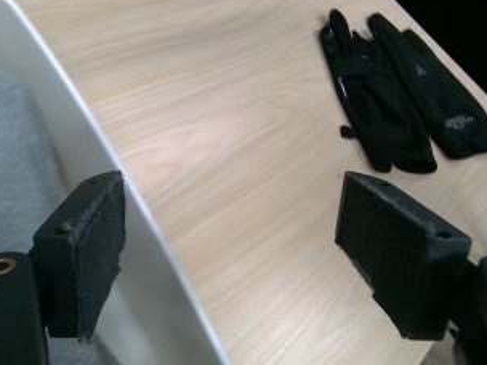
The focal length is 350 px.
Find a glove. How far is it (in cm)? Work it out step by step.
Pixel: (462, 132)
Opposite edges: (372, 17), (481, 153)
Size in pixels = √((481 − 372)² + (153 − 17)²) = 174 px
Real size ≈ 21.3 cm
Depth = focal length × real size / size in pixels = 350 × 21.3 / 174 = 42.8 cm
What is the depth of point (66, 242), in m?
0.07
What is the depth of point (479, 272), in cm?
6.3
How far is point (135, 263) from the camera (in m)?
0.18
